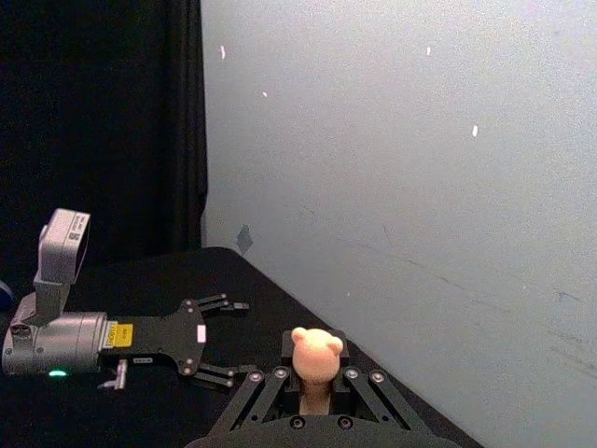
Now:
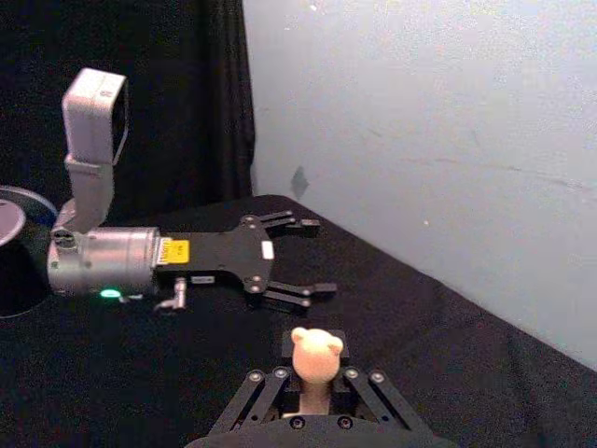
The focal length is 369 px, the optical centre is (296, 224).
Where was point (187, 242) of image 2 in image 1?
[131, 325]
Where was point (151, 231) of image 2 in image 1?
[100, 316]
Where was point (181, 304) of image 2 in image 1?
[122, 385]
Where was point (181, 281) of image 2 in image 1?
[123, 362]
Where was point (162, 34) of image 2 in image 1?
[124, 94]
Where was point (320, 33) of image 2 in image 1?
[268, 116]
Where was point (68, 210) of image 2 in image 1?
[28, 306]
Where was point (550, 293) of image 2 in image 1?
[438, 366]
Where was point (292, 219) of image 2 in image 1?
[226, 302]
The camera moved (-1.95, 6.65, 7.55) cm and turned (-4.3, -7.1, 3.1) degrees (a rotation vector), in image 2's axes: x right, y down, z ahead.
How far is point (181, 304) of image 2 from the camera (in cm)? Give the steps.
Match in image 1: (122, 385)
Lens distortion: small
With the camera's turn undone = (122, 385) rotated by (4.3, 7.1, -3.1) degrees = (187, 354)
Disparity in y = 354 − 304 = 50 px
Pixels from centre = 354 − 224 = 130 px
Depth = (focal length × move down − pixels from centre × move ahead) ÷ disparity = (369 × 6.65 − 130 × 7.55) ÷ 50 = (2453.85 − 981.5) ÷ 50 = 1472.35 ÷ 50 = 29.4 cm
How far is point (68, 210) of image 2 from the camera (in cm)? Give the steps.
Match in image 1: (28, 306)
Lens distortion: small
With the camera's turn undone = (28, 306) rotated by (4.3, 7.1, -3.1) degrees = (99, 284)
Disparity in y = 284 − 210 = 74 px
Pixels from centre = 284 − 224 = 60 px
Depth = (focal length × move down − pixels from centre × move ahead) ÷ disparity = (369 × 6.65 − 60 × 7.55) ÷ 74 = (2453.85 − 453) ÷ 74 = 2000.85 ÷ 74 = 27.0 cm
